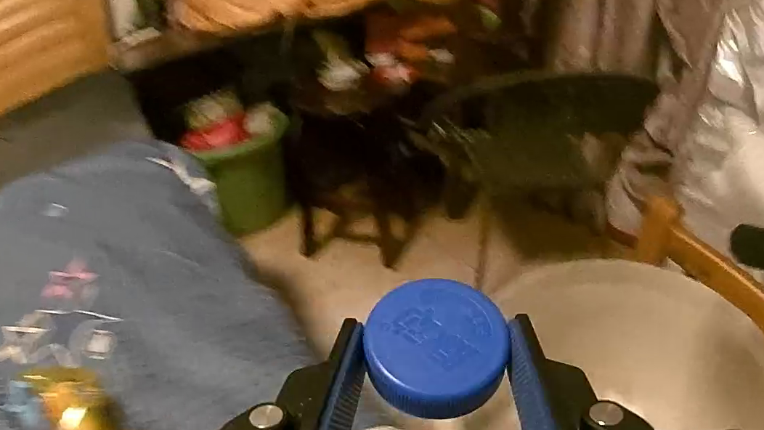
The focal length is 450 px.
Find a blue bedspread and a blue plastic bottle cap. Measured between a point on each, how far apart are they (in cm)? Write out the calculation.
Blue bedspread: at (100, 264), depth ≈ 36.6 cm
Blue plastic bottle cap: at (435, 335), depth ≈ 11.0 cm
Difference in the image plane ≈ 35.2 cm
Depth difference = 36.6 − 11.0 = 25.6 cm
Total distance = √(difference in the image plane² + depth difference²) = √(35.2² + 25.6²) = 43.5 cm
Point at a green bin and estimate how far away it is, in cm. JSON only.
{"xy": [245, 172], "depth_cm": 111.6}
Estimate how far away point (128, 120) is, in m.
0.80
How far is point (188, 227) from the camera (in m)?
0.43
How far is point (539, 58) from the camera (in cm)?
125.9
